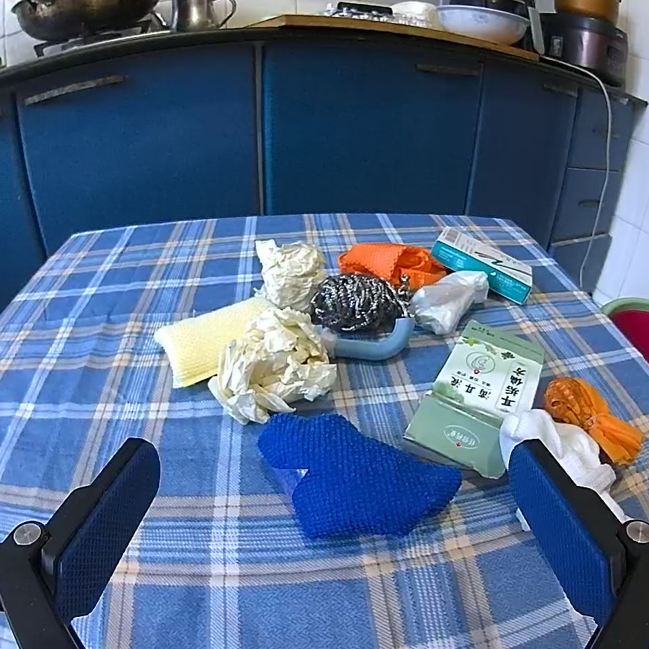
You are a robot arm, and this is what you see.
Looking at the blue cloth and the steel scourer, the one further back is the steel scourer.
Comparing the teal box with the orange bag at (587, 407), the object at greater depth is the teal box.
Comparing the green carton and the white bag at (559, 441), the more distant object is the green carton.
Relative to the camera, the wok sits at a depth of 47.2 centimeters.
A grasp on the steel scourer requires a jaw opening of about 4.1 centimeters.
